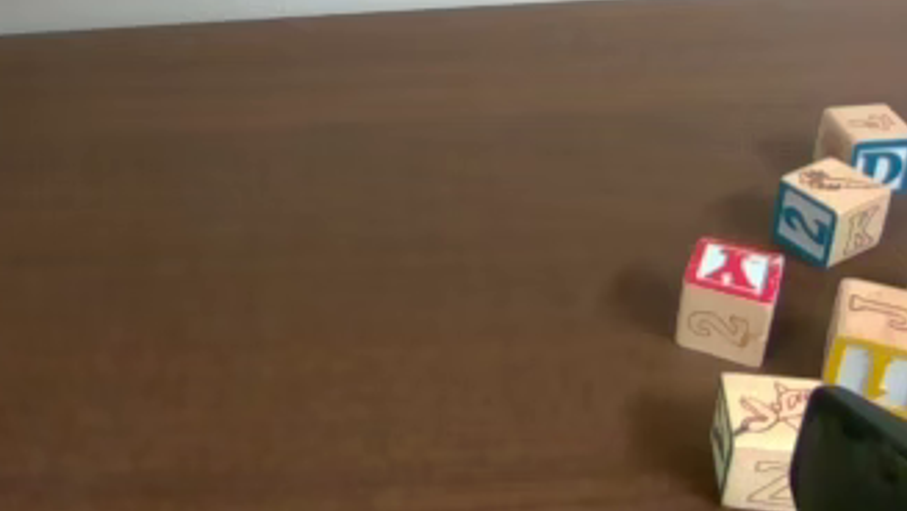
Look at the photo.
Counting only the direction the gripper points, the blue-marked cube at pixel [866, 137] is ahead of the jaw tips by 28 centimeters.
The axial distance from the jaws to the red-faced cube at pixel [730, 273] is 20 centimeters.
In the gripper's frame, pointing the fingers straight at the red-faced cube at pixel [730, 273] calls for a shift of 13 centimeters right and 12 centimeters down.
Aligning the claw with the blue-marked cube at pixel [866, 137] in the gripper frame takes 22 centimeters right and 11 centimeters down.
